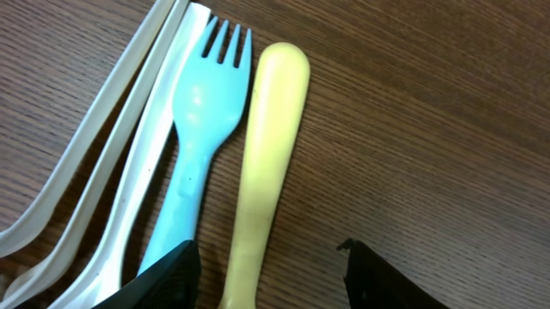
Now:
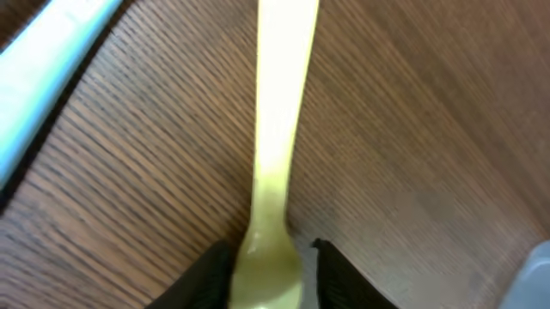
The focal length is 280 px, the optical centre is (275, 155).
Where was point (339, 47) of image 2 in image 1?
[373, 121]
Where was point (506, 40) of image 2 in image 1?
[515, 45]
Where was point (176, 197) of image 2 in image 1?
[292, 294]
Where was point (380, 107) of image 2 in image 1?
[425, 154]
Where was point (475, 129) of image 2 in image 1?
[519, 134]
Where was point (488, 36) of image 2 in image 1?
[497, 50]
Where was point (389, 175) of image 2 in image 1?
[456, 207]
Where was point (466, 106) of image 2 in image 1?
[501, 118]
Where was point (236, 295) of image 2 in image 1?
out of view
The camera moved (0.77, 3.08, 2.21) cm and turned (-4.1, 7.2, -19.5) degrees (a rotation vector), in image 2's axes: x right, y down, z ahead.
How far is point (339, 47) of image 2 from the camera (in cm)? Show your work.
Same point in image 1: (373, 121)
Lens distortion: small
Without the rotation = (373, 121) rotated by (4.1, -7.2, 19.5) degrees = (345, 130)
Parallax in y = 130 - 47 = 83 px
Pixels from centre = 130 - 155 = -25 px
Depth = (focal length × move down - pixels from centre × move ahead) / parallax = (280 × 3.08 - (-25) × 2.21) / 83 = (862.4 - (-55.25)) / 83 = 917.65 / 83 = 11.1 cm
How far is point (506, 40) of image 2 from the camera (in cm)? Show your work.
Same point in image 1: (515, 45)
Lens distortion: small
Without the rotation = (515, 45) rotated by (4.1, -7.2, 19.5) degrees = (487, 109)
Parallax in y = 109 - 40 = 69 px
Pixels from centre = 109 - 155 = -46 px
Depth = (focal length × move down - pixels from centre × move ahead) / parallax = (280 × 3.08 - (-46) × 2.21) / 69 = (862.4 - (-101.66)) / 69 = 964.06 / 69 = 14.0 cm
